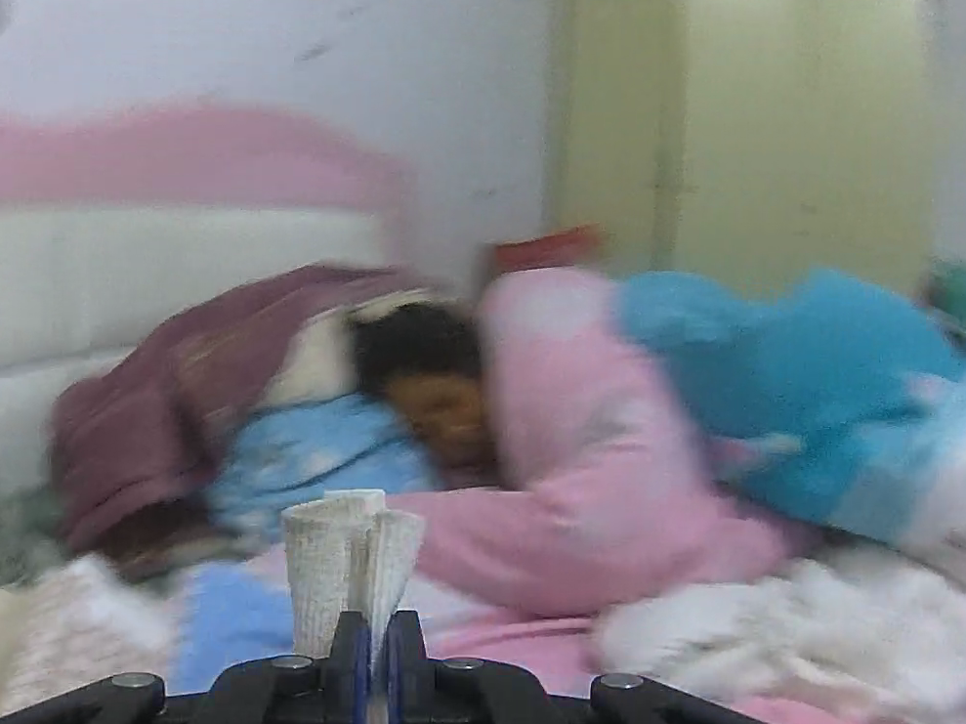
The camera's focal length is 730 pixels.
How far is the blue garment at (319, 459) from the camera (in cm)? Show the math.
Physical size ~ 26.2 cm
Endpoints: (206, 498), (404, 431)
Size in the image = sqrt((404 - 206)**2 + (498 - 431)**2) = 209 px
Distance from the camera = focal length * physical size / size in the image = 730 * 26.2 / 209 = 91.5 cm
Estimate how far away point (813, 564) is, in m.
0.581
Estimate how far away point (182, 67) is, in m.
0.972
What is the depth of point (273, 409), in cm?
86.9
